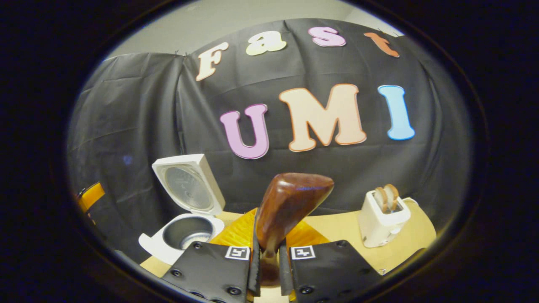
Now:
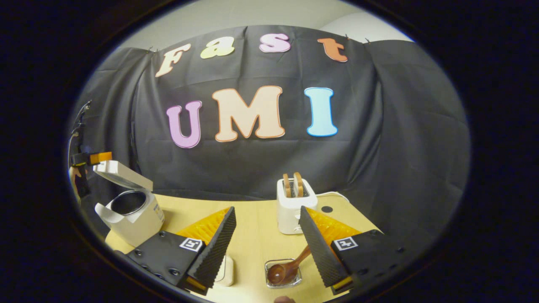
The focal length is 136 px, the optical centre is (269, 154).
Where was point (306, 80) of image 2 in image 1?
[376, 77]
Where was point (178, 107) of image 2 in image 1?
[236, 113]
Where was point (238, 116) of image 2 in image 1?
[315, 120]
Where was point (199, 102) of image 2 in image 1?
[263, 106]
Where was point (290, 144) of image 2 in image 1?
[372, 150]
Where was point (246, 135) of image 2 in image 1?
[325, 143]
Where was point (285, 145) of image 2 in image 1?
[366, 151]
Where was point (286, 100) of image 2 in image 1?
[364, 100]
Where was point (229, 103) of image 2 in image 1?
[302, 105]
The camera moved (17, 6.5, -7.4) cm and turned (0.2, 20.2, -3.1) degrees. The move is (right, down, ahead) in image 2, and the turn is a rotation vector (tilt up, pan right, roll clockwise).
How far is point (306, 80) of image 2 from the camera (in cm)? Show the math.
Same point in image 1: (376, 77)
Lens distortion: too large to triangulate
Depth by eye ≈ 65.2 cm
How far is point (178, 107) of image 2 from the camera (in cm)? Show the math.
Same point in image 1: (236, 113)
Lens distortion: too large to triangulate
Depth by eye ≈ 64.1 cm
